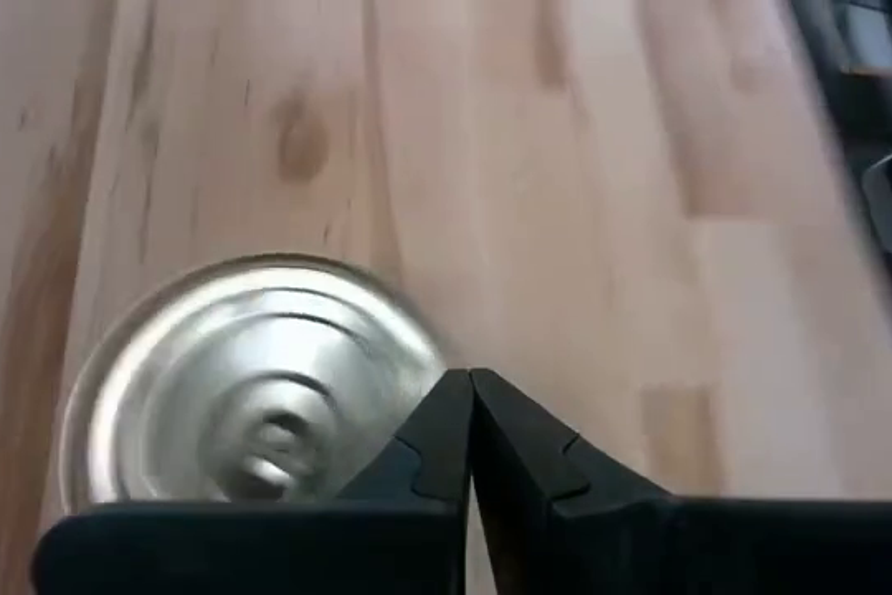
Operator: Sideways, where's the gold-lidded tin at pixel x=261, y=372 compared to the fingertips? Give it in cm. Round it. Reply in plain English.
Robot: I'd say 6 centimeters left.
Operator: How far does the hand have to reach forward to get level with the gold-lidded tin? Give it in cm. Round it. Reply in plain English.
Robot: Estimated 4 centimeters.
